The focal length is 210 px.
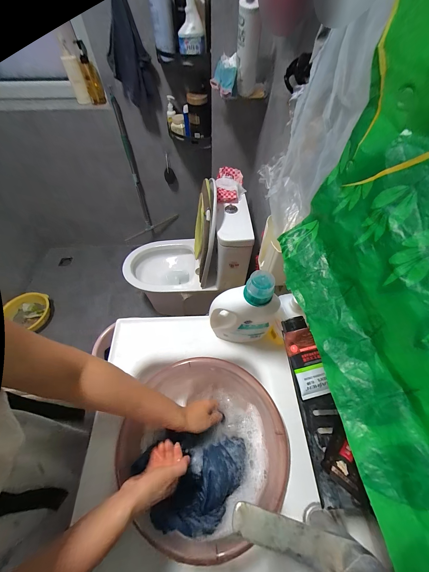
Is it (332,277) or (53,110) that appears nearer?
(332,277)

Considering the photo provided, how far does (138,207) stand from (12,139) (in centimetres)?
67.4

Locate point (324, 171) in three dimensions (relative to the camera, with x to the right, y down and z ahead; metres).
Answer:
(0.085, -0.088, 0.164)

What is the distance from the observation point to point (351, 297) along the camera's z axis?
14.2 cm

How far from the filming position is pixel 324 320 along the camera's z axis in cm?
15.5

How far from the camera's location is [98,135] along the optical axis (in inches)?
42.28

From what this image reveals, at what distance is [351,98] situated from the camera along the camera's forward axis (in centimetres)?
13.5

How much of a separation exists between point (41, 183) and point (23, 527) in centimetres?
164.2

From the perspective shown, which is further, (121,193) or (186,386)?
(121,193)

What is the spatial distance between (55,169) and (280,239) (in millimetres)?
1605

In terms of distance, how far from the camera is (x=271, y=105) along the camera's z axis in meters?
0.933

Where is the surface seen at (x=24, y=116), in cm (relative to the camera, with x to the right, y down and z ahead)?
(-92.0, -82.5, 103.4)

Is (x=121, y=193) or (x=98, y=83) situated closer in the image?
(x=98, y=83)

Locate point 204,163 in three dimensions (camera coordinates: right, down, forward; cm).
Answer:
(-5.3, -64.0, 110.9)

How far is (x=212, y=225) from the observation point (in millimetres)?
816

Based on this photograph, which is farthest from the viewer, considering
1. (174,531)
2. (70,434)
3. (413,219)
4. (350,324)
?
(70,434)

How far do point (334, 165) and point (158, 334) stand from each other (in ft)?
1.687

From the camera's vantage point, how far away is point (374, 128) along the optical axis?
0.121 metres

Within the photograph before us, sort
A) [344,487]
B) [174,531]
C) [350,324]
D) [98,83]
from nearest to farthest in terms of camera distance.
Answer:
[350,324] → [344,487] → [174,531] → [98,83]

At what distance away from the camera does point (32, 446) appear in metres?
0.407

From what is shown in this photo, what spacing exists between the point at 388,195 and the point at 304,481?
516 mm

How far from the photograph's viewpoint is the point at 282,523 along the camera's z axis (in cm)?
28.2

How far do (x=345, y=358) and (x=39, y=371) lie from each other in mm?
381
